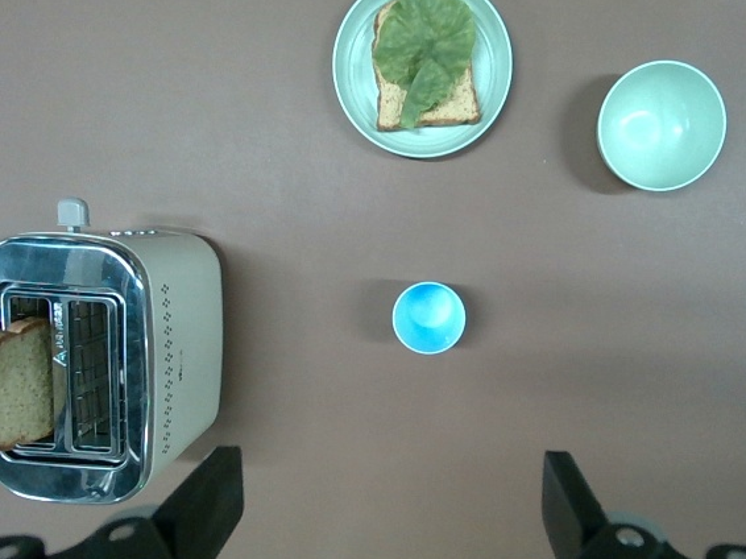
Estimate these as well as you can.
Does reaching the blue cup at pixel (429,313) mean moving the hand left or right?
A. left
B. right
-> B.
Is the bread slice at pixel (24,342) positioned to the left or right of the gripper in this frame?
A. left
B. right
-> A.
Going 63 cm along the direction the fingers point: short of the blue cup at pixel (429,313) still?
A. No
B. Yes
-> A.
In gripper-forward terms, how far away is the bread slice at pixel (24,342) from the tips?
A. 12.9 cm
B. 26.8 cm
-> B.
